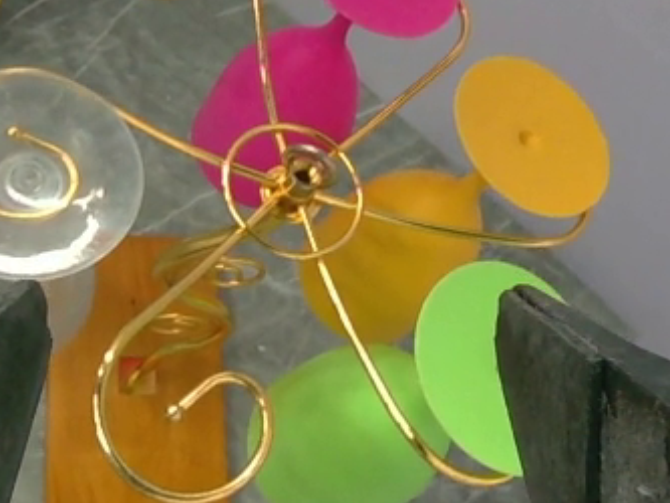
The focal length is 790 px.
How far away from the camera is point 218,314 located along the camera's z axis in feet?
1.921

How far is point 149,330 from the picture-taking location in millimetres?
562

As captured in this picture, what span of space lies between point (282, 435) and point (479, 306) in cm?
12.5

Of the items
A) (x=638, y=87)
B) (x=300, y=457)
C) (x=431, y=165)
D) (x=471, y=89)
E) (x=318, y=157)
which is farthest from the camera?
(x=431, y=165)

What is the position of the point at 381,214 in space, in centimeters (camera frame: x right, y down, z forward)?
(1.8, -1.5, 31.5)

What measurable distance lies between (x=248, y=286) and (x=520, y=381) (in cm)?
49.7

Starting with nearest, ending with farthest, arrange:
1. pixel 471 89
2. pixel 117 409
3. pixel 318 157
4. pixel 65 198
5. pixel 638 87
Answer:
1. pixel 65 198
2. pixel 318 157
3. pixel 471 89
4. pixel 117 409
5. pixel 638 87

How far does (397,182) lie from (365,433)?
0.121 meters

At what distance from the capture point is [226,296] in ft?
2.022

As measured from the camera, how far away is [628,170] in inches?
25.27

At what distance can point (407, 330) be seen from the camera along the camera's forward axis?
0.426 m

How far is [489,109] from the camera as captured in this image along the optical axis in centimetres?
32.5

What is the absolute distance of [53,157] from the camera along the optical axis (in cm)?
24.4

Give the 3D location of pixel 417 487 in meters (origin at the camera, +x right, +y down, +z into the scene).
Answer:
(0.035, 0.102, 0.351)

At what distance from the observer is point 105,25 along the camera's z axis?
664 millimetres

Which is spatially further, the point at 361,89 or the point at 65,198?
the point at 361,89

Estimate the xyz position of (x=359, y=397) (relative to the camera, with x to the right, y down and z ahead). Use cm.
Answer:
(1.0, 6.0, 33.3)

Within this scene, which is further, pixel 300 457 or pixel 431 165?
pixel 431 165

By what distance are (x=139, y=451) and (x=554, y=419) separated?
1.501 ft

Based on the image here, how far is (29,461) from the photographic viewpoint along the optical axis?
0.519 m

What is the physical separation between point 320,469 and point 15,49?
0.454 m

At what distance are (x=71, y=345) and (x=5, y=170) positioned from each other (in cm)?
32.3

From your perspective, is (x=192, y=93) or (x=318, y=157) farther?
(x=192, y=93)
